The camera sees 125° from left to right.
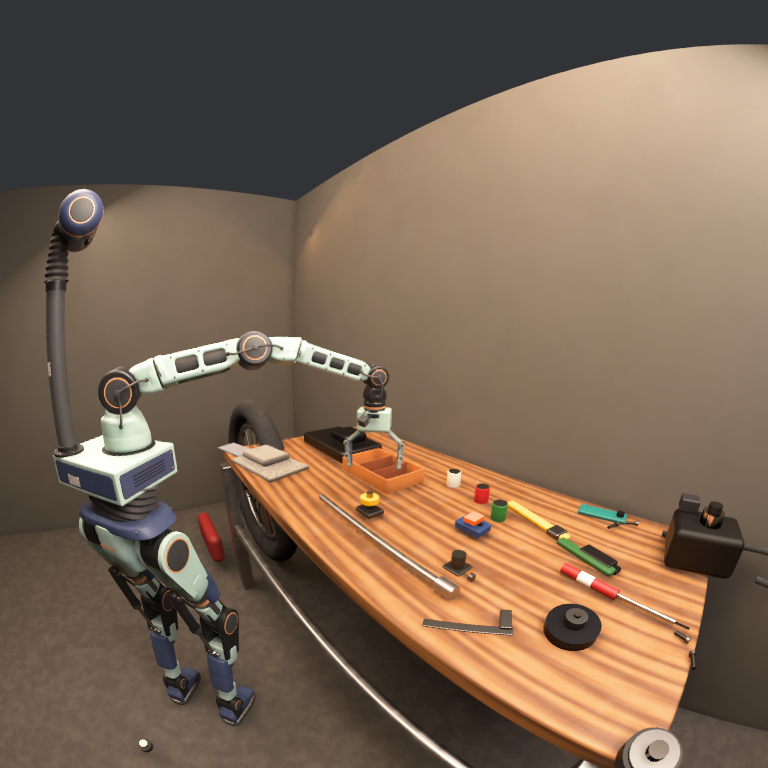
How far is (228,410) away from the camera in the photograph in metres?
2.463

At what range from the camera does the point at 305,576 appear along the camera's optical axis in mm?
1732

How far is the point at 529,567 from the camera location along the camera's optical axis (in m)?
0.738

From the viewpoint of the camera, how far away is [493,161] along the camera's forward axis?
118.9cm

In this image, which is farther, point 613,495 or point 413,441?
point 413,441

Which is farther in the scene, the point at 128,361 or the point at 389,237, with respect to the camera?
the point at 128,361

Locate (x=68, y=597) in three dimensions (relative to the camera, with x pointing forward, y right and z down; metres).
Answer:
(1.096, -1.702, 1.152)

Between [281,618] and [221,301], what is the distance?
207.5cm

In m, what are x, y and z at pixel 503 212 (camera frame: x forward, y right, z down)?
(1.200, 0.462, -0.664)

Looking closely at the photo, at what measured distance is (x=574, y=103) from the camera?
86.3cm

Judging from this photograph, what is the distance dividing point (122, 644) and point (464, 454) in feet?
6.029

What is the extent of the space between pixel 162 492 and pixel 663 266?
10.067 feet

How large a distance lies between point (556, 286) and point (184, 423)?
7.956 feet

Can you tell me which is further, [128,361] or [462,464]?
[128,361]

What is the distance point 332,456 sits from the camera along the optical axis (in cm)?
147.5

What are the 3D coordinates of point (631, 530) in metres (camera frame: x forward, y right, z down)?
(0.824, 0.754, 0.446)

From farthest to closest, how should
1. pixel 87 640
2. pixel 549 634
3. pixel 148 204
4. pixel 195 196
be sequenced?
pixel 195 196 → pixel 148 204 → pixel 87 640 → pixel 549 634

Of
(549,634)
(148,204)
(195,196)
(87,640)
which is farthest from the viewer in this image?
(195,196)

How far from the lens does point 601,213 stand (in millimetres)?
907

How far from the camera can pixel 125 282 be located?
6.060 ft

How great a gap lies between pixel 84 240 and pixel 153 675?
1587 millimetres

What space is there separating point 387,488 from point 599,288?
973mm

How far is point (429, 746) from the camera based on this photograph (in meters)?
0.506
